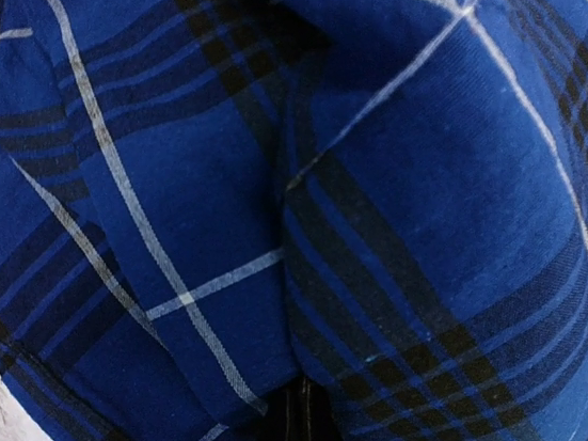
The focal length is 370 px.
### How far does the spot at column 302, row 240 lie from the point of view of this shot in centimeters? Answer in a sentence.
The spot at column 302, row 240 sits 7.5 centimetres from the camera.

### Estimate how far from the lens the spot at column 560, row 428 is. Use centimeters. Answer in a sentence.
The range from the camera to the spot at column 560, row 428 is 6.8 centimetres.

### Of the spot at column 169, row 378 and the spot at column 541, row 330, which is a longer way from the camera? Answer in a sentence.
For the spot at column 169, row 378 versus the spot at column 541, row 330, the deeper object is the spot at column 169, row 378.

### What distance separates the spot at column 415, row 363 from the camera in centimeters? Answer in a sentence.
In camera coordinates, the spot at column 415, row 363 has a depth of 7.1 centimetres.

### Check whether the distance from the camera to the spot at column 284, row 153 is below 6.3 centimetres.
Nope

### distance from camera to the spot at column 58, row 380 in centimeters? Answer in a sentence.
From the lens, the spot at column 58, row 380 is about 8.5 centimetres away.

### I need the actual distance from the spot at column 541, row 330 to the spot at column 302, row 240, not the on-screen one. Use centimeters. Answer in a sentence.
In the real scene, the spot at column 541, row 330 and the spot at column 302, row 240 are separated by 5.3 centimetres, point to point.

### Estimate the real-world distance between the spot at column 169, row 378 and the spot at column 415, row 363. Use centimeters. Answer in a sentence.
The spot at column 169, row 378 and the spot at column 415, row 363 sit about 6.7 centimetres from each other.

